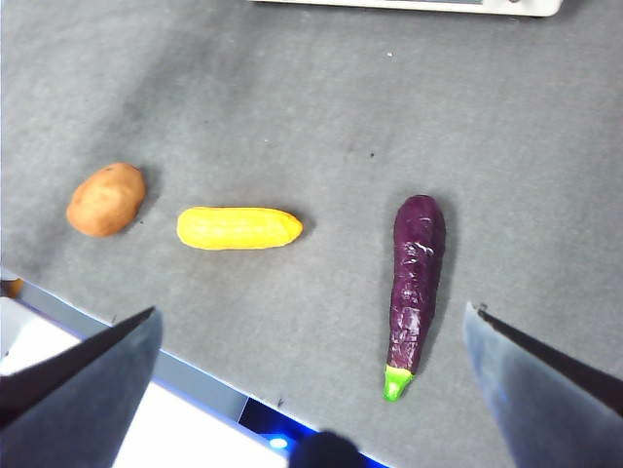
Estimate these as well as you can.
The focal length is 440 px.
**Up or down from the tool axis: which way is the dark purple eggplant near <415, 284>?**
Down

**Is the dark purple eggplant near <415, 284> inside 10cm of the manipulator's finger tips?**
No

